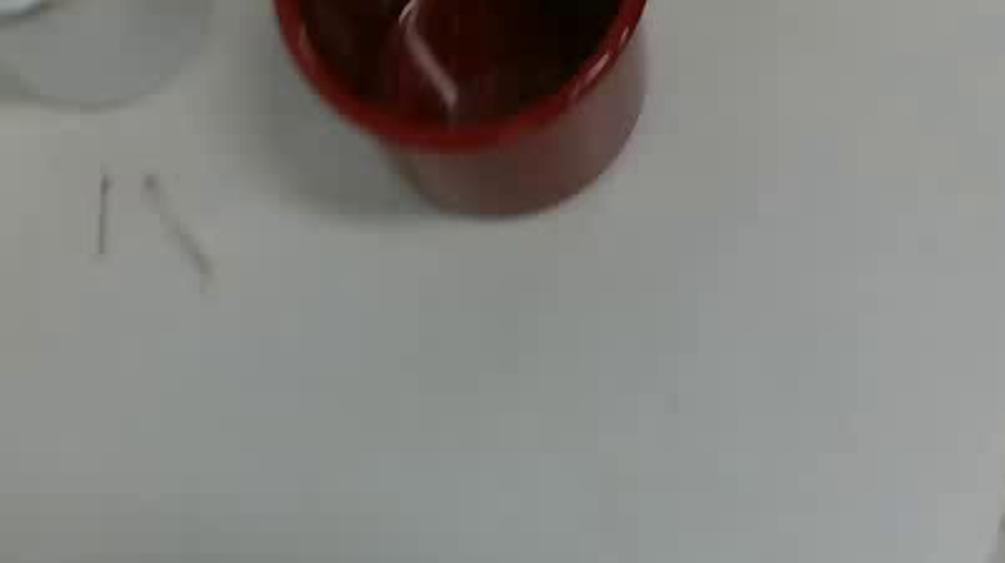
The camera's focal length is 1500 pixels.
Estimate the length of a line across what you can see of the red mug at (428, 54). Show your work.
Real size ≈ 8.8 cm
Edge pixels: (295, 54), (642, 54)
Size in the image = 642 − 295 = 347 px
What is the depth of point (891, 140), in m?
0.441
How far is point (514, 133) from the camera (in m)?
0.364
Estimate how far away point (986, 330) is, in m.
0.430
